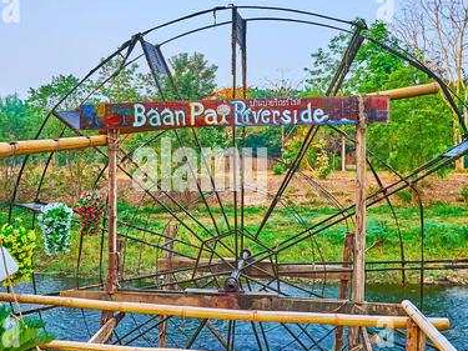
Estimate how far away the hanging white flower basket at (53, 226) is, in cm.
409.8
